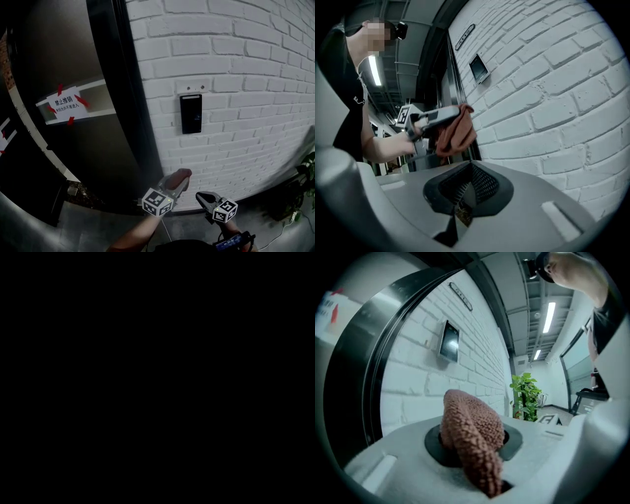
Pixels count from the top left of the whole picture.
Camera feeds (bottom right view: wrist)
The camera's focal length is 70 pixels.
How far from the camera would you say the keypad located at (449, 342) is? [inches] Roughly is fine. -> Approximately 9 in
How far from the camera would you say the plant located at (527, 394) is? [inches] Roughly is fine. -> Approximately 46 in
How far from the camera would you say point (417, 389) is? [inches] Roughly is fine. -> Approximately 6 in
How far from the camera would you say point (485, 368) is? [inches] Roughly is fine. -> Approximately 22 in
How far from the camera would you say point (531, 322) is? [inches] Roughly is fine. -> Approximately 75 in
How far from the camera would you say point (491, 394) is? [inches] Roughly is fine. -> Approximately 24 in
